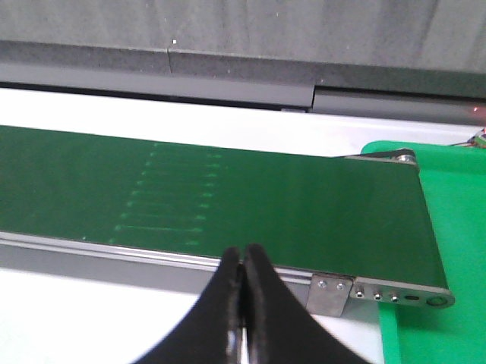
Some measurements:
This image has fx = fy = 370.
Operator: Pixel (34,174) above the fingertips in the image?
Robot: Yes.
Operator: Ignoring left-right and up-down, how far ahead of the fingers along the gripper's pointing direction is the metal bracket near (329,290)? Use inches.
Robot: About 6.8 inches.
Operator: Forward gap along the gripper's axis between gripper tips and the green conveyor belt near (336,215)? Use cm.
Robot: About 22.5 centimeters.
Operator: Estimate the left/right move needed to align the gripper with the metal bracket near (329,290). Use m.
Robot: Right: 0.074 meters.
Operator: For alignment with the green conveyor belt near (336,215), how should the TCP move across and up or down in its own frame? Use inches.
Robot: Right: 3.5 inches and down: 3.7 inches.
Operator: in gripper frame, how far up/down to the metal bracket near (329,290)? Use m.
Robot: Down: 0.139 meters.
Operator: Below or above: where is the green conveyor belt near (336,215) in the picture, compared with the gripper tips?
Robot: Above.
